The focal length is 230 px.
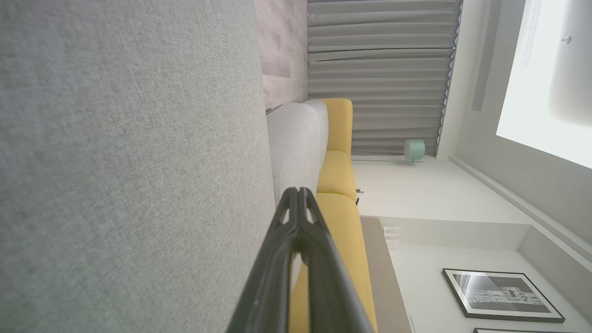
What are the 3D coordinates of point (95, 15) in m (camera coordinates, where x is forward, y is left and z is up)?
(0.098, 0.092, 0.074)

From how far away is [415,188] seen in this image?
252.3cm

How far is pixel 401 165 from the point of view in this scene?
10.631 feet

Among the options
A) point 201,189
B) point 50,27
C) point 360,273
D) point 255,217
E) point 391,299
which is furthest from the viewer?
point 391,299

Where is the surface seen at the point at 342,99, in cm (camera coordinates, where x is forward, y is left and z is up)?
(274.3, -56.9, 93.2)

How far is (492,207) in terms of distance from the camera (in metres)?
2.069

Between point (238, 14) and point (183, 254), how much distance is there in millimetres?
258

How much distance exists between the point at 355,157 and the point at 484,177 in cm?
170.3

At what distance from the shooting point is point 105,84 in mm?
104

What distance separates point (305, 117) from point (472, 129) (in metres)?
2.960

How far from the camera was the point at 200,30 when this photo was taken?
6.92 inches

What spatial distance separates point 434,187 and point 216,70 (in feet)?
9.380

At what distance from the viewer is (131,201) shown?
119 mm

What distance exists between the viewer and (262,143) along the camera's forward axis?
1.107 ft

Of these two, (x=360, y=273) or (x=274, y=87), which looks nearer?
(x=360, y=273)

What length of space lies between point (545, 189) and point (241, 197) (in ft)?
9.421

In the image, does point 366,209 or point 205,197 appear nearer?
point 205,197

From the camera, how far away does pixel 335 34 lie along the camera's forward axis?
10.364 feet

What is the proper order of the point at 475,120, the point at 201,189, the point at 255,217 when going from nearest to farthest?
1. the point at 201,189
2. the point at 255,217
3. the point at 475,120

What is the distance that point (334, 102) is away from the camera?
2.740 metres

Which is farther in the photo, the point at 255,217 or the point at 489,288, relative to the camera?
the point at 489,288

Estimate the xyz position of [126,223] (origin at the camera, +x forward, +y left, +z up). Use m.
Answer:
(0.117, 0.090, -0.025)

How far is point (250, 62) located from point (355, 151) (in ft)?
11.795
